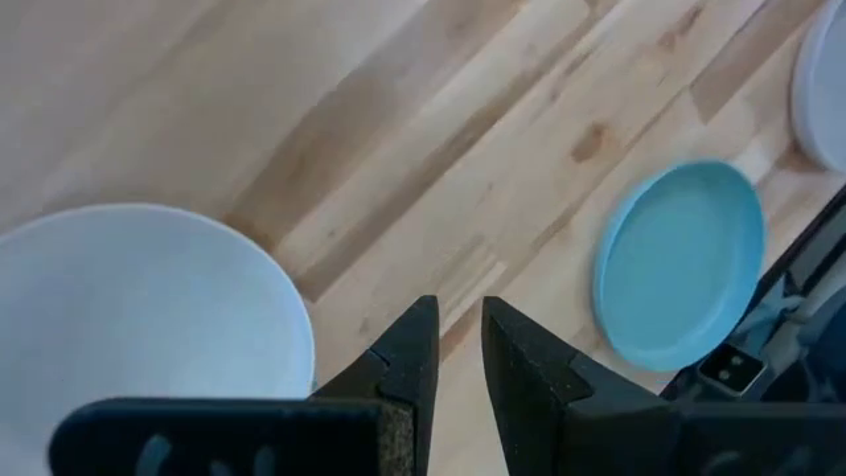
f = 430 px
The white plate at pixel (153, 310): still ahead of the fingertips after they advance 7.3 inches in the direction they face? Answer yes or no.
No.
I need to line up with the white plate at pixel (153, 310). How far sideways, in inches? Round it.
7 left
